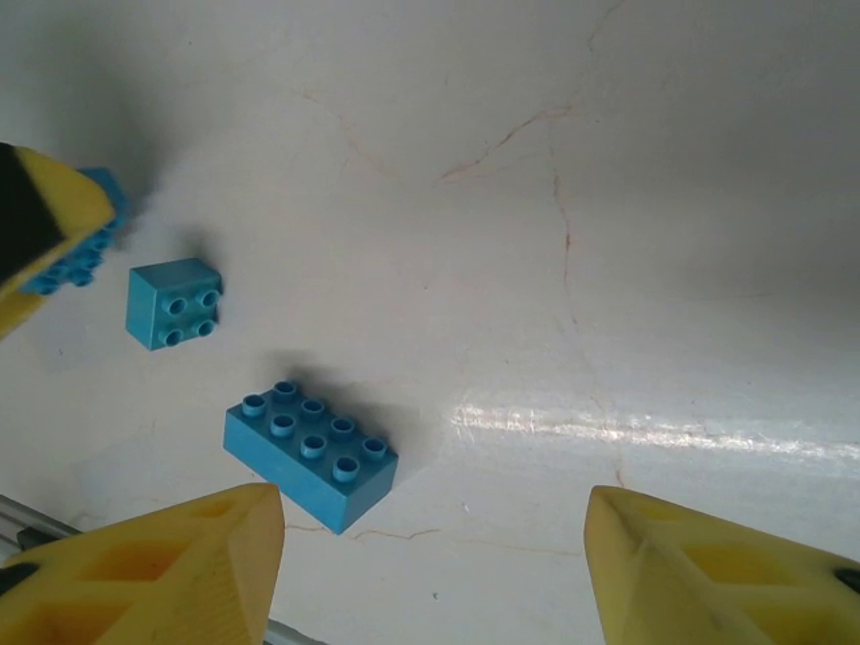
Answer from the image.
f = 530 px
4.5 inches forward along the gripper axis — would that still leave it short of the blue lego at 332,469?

no

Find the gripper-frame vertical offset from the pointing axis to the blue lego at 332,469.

2.3 inches down

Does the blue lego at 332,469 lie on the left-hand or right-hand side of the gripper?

left

